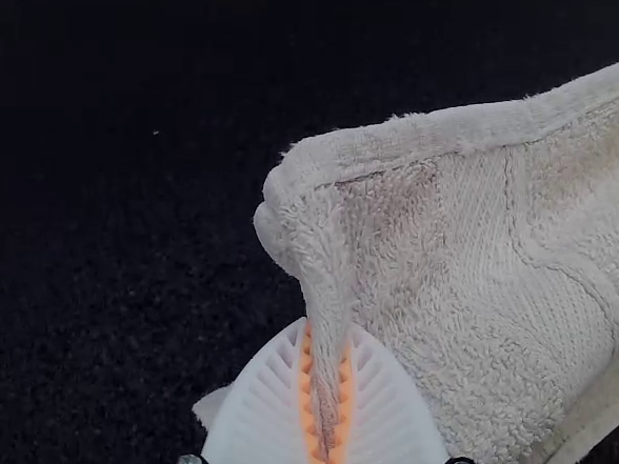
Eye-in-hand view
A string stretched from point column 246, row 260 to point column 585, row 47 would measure 22.9 centimetres.
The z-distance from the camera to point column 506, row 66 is 27.2 centimetres.
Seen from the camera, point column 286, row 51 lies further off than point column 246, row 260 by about 6.5 centimetres.
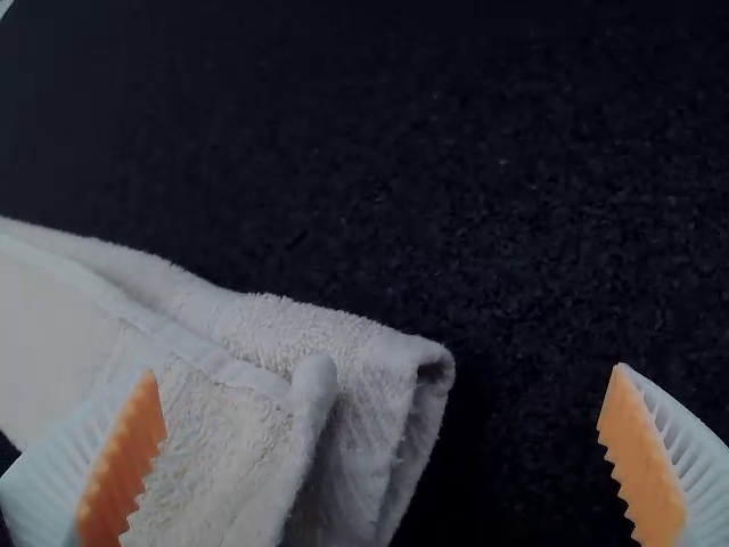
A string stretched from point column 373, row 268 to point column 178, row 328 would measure 6.4 centimetres.
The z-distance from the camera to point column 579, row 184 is 15.6 centimetres.
